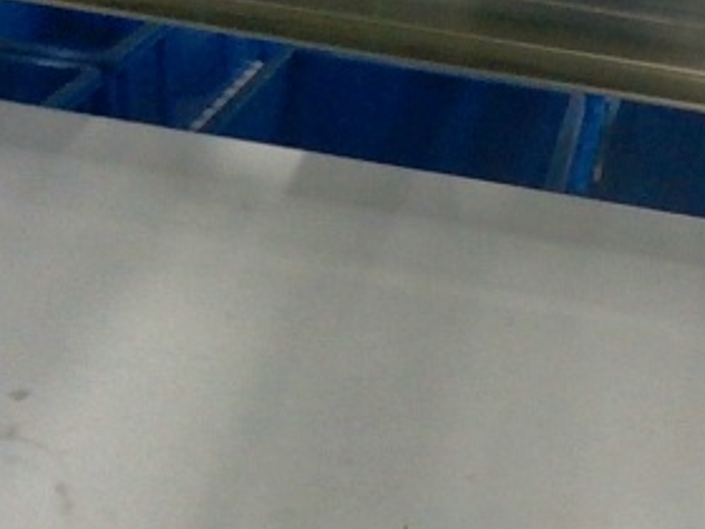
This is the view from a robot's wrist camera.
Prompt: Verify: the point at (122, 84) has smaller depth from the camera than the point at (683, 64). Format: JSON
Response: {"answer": false}

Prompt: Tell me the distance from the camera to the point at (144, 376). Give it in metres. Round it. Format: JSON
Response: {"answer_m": 0.39}

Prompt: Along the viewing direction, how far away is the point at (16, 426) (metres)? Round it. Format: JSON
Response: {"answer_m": 0.38}

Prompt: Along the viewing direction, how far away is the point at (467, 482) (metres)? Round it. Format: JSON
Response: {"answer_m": 0.35}

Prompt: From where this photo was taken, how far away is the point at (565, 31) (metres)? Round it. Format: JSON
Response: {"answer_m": 0.38}

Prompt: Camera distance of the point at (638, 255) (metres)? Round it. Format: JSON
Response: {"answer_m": 0.43}

